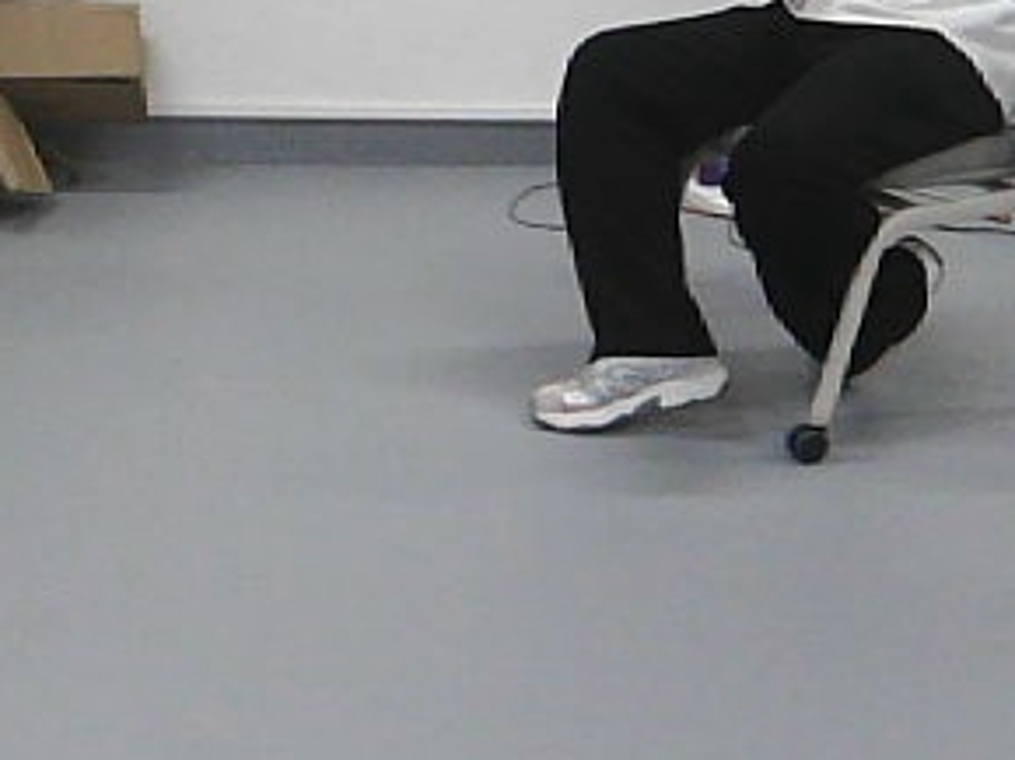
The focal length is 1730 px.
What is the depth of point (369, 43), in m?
3.798
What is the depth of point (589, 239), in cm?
255.3
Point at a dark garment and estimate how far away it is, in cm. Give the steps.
Location: (838, 106)
Edges: (780, 5), (780, 316)
Size in the image = 316 - 5 = 311 px
Physical size: about 45.4 cm
Depth = focal length * physical size / size in the image = 1730 * 45.4 / 311 = 252.5 cm
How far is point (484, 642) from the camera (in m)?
1.991
